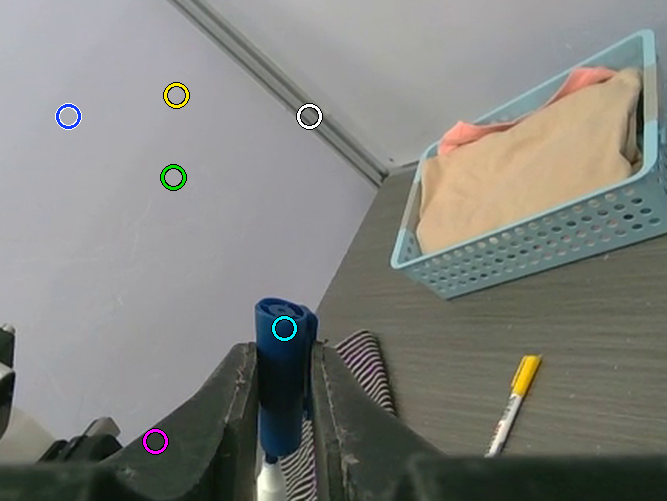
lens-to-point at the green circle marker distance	902 mm
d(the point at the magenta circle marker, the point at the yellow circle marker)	897 mm
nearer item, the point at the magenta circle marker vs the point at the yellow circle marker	The point at the magenta circle marker
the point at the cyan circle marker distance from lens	132 mm
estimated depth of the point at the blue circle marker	824 mm
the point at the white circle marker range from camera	1026 mm
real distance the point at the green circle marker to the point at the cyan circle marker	813 mm
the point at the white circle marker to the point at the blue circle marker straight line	385 mm
